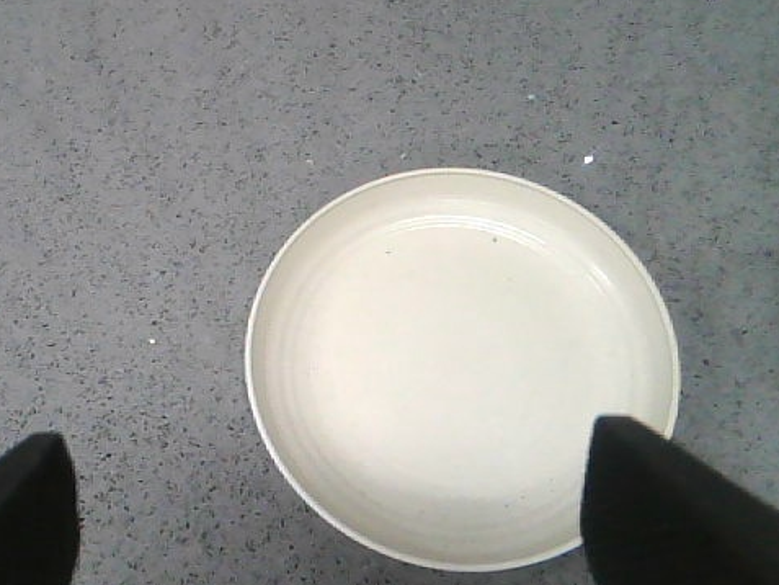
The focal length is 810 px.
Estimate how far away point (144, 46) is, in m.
0.503
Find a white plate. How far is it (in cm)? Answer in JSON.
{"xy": [449, 324], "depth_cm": 39.3}
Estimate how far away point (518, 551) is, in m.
0.332
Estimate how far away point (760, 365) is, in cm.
38.6
